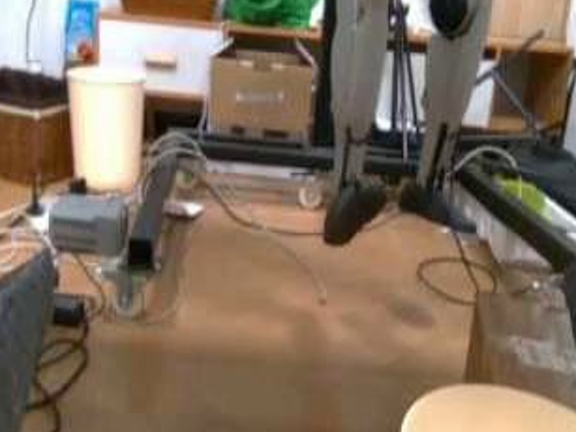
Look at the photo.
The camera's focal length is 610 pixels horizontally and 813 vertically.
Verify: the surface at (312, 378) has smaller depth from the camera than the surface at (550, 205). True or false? true
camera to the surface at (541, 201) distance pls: 6.5 ft
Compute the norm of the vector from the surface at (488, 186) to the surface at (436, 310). 1.6 ft
